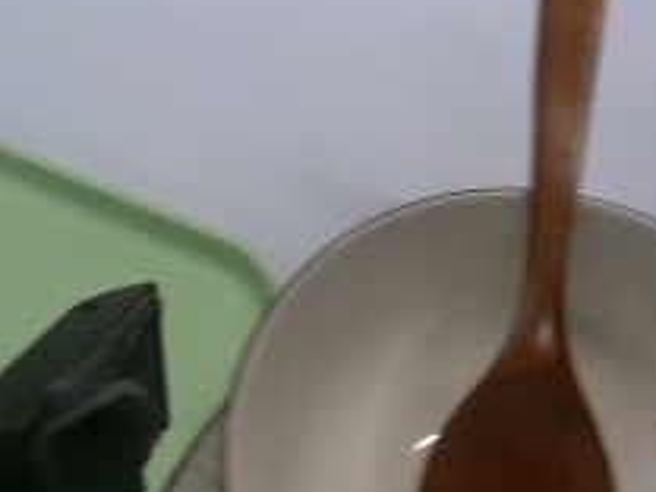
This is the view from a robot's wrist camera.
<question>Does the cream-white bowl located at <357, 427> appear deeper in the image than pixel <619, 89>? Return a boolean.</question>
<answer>false</answer>
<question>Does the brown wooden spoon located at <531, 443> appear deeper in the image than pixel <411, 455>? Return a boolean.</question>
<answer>false</answer>
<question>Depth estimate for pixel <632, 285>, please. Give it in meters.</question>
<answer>0.150 m</answer>
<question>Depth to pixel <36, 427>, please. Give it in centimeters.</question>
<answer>6.4 cm</answer>
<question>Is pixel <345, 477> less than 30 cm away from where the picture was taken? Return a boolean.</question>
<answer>true</answer>
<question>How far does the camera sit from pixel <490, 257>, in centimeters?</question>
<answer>15.9 cm</answer>
